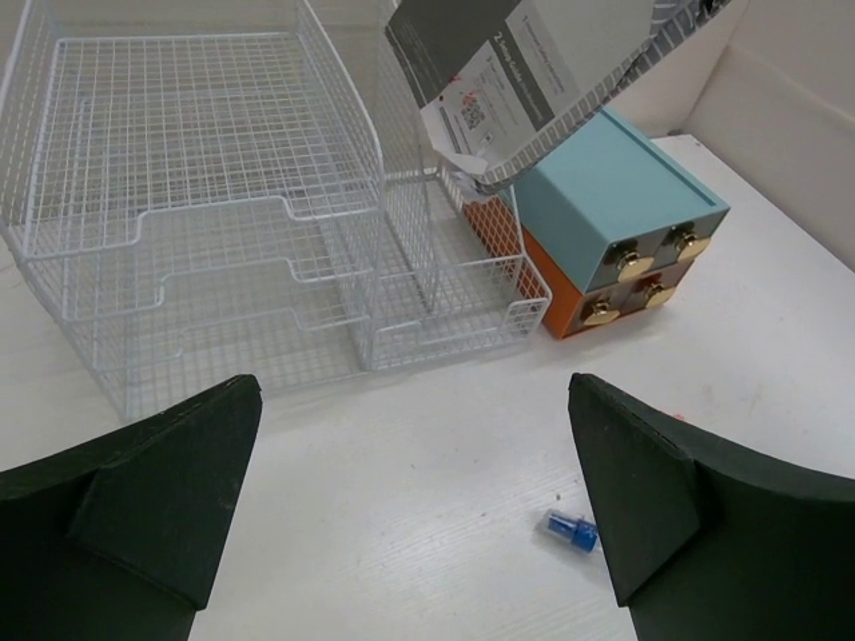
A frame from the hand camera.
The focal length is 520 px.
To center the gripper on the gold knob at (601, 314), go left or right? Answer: right
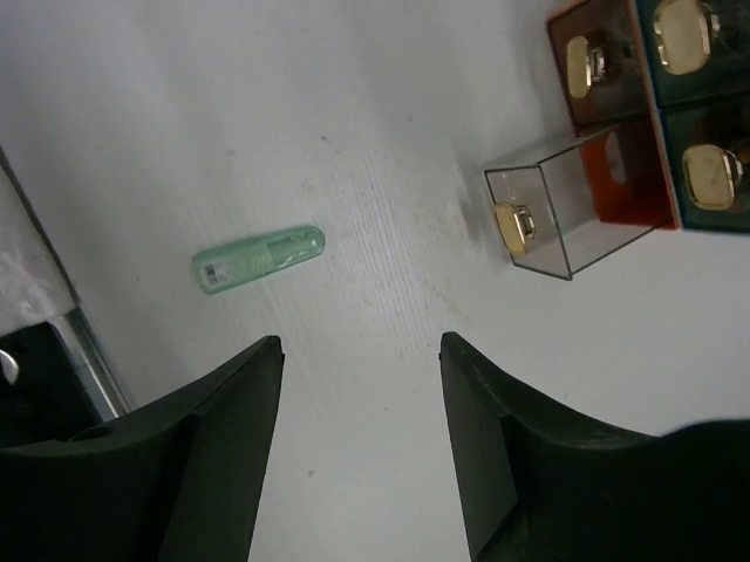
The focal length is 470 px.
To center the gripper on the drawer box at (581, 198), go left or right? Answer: right
